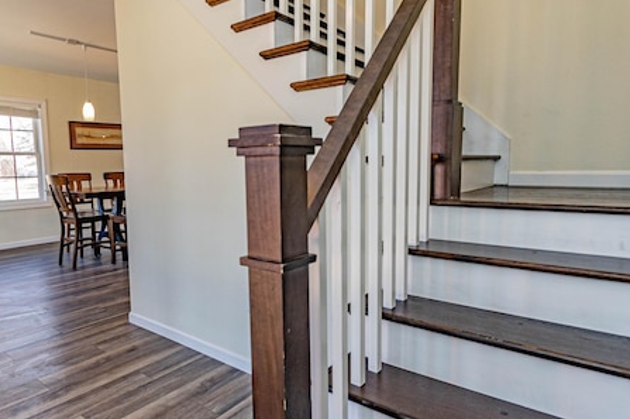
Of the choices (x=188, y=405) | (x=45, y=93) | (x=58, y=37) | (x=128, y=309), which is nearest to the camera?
(x=188, y=405)

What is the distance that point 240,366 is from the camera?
2304 mm

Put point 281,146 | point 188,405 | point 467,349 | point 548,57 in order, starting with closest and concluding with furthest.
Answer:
point 281,146
point 467,349
point 188,405
point 548,57

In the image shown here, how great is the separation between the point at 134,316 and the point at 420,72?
2.53 metres

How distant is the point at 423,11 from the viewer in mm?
1518

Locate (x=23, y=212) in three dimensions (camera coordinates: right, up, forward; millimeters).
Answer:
(-4218, -42, 5575)

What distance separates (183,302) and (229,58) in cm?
151

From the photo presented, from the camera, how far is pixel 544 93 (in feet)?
8.05

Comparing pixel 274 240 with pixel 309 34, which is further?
pixel 309 34

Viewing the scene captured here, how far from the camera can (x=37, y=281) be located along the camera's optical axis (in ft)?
12.8

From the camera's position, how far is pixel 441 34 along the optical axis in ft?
5.53

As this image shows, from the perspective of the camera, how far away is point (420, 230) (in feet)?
5.29

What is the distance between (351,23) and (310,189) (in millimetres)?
1167

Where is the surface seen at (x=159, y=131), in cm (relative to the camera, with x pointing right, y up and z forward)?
(-100, 50, 254)

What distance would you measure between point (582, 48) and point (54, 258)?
5.55m

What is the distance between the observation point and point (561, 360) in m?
1.13

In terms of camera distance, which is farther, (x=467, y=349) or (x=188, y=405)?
(x=188, y=405)

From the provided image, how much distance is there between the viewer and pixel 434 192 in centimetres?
174

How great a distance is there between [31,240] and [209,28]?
205 inches

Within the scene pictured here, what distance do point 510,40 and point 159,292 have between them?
2731 millimetres

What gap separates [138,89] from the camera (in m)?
2.62

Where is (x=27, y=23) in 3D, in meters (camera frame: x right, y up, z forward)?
(-2.76, 1.78, 3.67)
